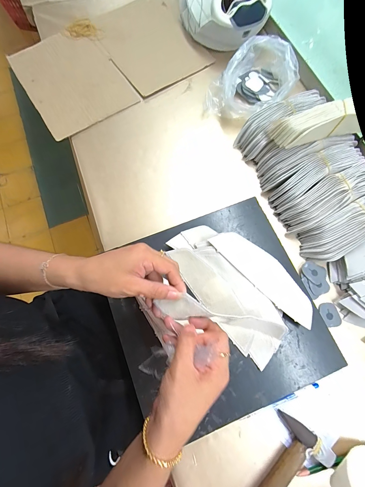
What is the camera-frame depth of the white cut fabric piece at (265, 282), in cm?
36.6
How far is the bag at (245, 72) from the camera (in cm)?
50.1
